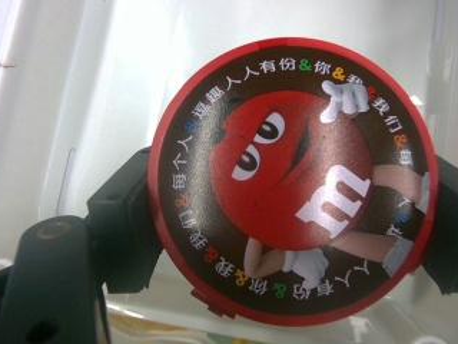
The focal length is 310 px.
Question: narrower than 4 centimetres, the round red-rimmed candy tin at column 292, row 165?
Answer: nope

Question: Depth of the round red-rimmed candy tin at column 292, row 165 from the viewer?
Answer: 7 centimetres

